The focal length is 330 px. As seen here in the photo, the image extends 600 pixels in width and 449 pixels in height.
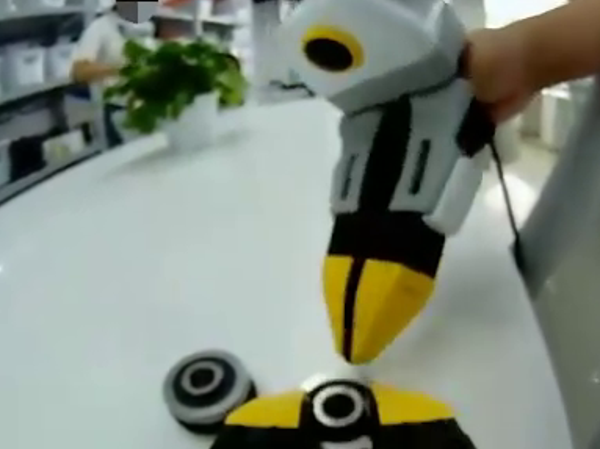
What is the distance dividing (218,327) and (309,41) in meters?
0.165

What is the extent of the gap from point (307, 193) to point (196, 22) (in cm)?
348.8

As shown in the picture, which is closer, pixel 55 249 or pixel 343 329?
pixel 343 329

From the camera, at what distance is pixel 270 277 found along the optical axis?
0.779 ft

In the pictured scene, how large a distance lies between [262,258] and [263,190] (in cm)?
17.1

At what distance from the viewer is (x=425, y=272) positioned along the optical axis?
0.128m

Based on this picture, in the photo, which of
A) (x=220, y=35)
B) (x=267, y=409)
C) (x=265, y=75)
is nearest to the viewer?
(x=267, y=409)

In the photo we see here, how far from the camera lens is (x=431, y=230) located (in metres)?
0.126

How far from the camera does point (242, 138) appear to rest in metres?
0.797

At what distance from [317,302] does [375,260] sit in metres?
0.083

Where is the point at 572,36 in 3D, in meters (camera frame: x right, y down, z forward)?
(0.158, -0.116, 0.124)

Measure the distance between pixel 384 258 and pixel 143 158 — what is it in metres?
0.827

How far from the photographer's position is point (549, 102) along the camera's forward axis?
3156 millimetres

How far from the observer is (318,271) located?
23.7 centimetres

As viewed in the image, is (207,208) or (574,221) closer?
(574,221)

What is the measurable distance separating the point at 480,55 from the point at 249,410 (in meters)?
0.195

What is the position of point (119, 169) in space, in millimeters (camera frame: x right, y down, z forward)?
(-438, -135, 718)

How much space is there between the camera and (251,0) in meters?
4.139

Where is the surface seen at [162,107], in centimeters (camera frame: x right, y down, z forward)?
(-32.1, -27.1, 69.1)

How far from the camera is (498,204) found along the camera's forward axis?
0.994ft

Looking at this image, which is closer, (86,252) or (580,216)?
(580,216)

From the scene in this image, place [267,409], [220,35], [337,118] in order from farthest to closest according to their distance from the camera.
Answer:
1. [220,35]
2. [337,118]
3. [267,409]

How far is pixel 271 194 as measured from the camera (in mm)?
395
